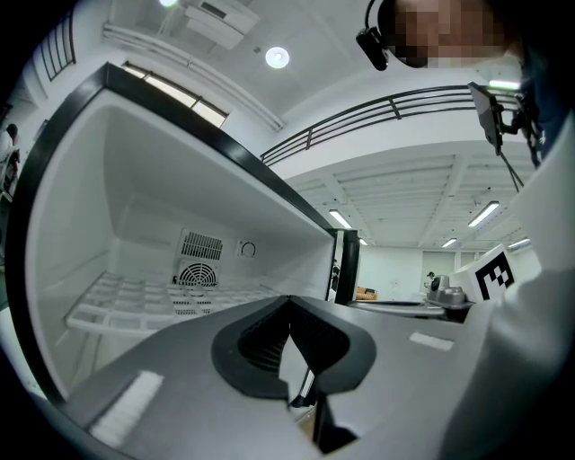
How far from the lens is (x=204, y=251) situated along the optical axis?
0.263m

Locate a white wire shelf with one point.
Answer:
(135, 302)

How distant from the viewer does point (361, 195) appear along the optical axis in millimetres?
2425

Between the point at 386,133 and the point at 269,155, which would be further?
the point at 269,155

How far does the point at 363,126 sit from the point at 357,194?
126.6 centimetres

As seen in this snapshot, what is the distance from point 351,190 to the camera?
2.391 m

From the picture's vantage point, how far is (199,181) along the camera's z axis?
0.111 m

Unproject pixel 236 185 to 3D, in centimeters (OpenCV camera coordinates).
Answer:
(-4.6, -4.1, 11.6)

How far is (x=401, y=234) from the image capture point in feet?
11.676

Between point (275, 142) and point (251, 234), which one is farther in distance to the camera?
point (275, 142)

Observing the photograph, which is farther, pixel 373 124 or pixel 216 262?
pixel 373 124

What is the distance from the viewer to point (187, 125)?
66 mm

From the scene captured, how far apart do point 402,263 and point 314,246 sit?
232.08 inches

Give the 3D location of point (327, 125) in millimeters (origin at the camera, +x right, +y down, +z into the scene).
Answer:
(733, -1919, 2061)

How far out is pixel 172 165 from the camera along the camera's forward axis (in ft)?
0.283

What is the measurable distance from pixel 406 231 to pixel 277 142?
442.3cm

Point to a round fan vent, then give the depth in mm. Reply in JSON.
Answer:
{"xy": [198, 275], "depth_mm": 243}

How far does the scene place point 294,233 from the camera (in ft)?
0.847

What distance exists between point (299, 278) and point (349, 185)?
2414mm
